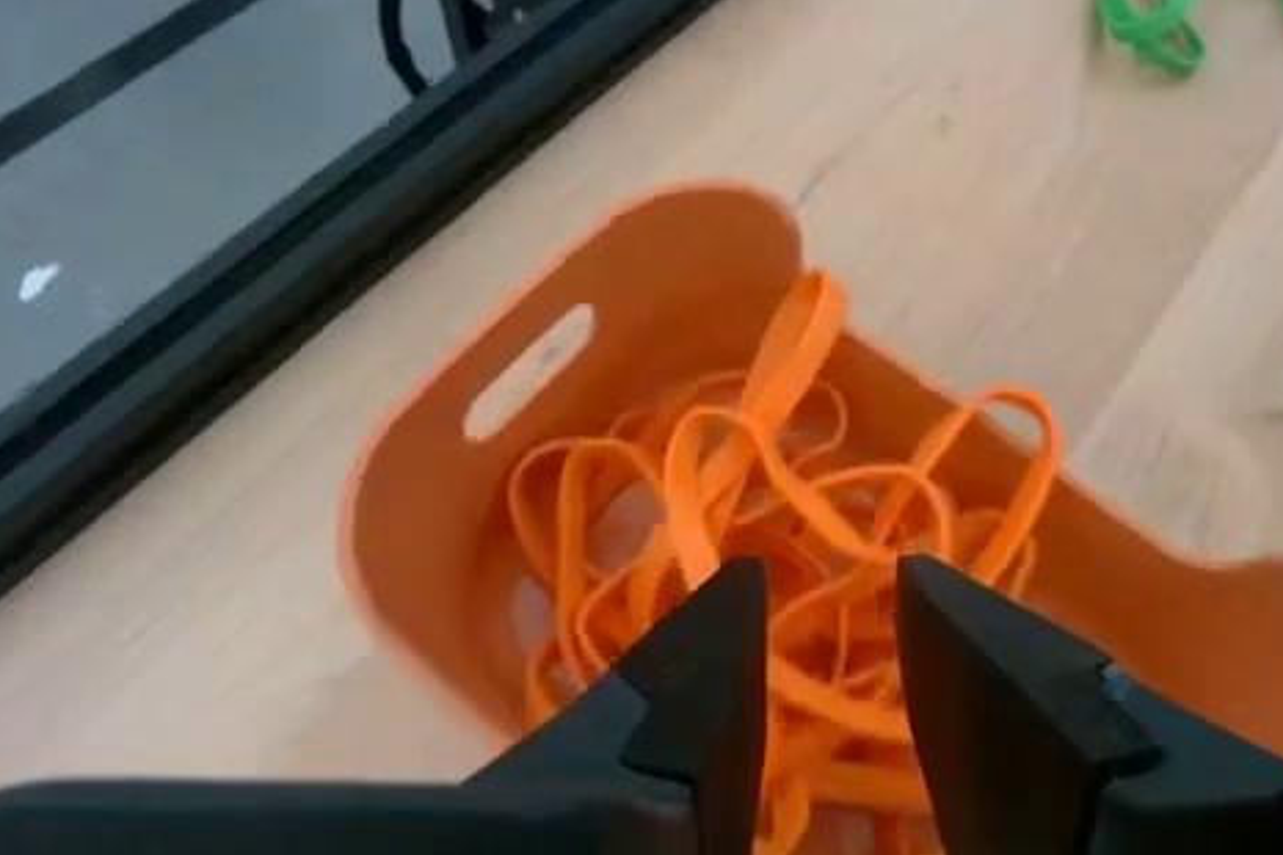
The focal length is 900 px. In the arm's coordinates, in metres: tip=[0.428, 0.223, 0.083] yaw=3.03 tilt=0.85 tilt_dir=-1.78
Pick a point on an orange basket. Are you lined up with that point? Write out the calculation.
Orange basket: pixel (1242, 638)
Where the gripper would land if lowered vertically: (784, 695)
Offset right in the picture ~ 0.084 m
Offset up in the picture ~ 0.011 m
Picture right, in the arm's axes = (cos(yaw), sin(yaw)) = (cos(3.03), sin(3.03)) = (-0.994, 0.111)
Picture up, in the arm's axes = (-sin(yaw), cos(yaw)) = (-0.111, -0.994)
Move = offset right * picture right + offset up * picture up = 0.084 * (-0.994, 0.111) + 0.011 * (-0.111, -0.994) = (-0.085, -0.002) m
New position = tip + move = (0.428, 0.223) + (-0.085, -0.002) = (0.343, 0.221) m
Distance to move = sqrt((-0.085)**2 + (-0.002)**2) = 0.085 m
Lined up (within 0.02 m)? 0.085 >= 0.02, so no
